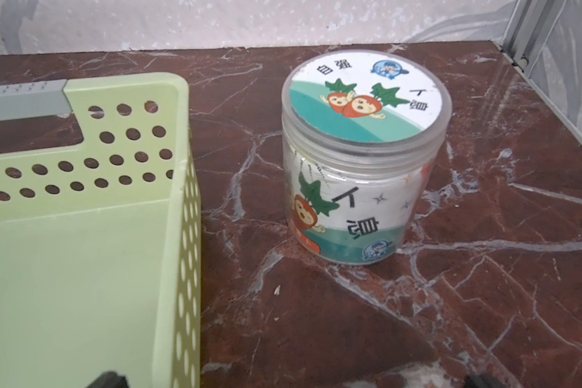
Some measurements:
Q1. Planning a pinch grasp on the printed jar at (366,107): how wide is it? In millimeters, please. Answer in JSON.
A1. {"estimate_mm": 73}

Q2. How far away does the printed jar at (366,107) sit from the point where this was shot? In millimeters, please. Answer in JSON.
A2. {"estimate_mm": 169}

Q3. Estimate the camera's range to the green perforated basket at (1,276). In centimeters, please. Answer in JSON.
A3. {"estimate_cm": 20.4}

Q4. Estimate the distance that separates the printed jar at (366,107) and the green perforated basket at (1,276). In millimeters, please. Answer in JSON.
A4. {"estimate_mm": 224}

